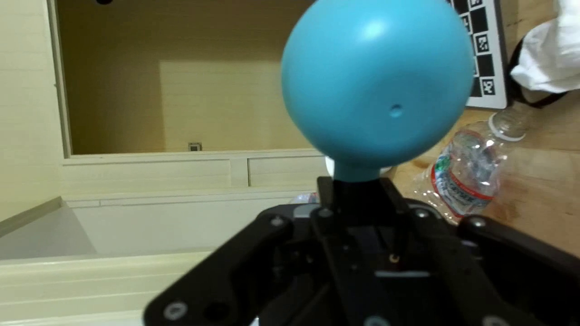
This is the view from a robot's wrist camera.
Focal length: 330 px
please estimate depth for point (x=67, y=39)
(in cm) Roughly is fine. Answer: 271 cm
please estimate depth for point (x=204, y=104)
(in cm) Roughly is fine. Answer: 296 cm
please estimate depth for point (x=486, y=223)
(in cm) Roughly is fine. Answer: 12 cm
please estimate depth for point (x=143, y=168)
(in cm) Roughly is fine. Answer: 190 cm
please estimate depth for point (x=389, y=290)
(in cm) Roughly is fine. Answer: 9 cm
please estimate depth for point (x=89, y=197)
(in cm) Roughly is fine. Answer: 187 cm
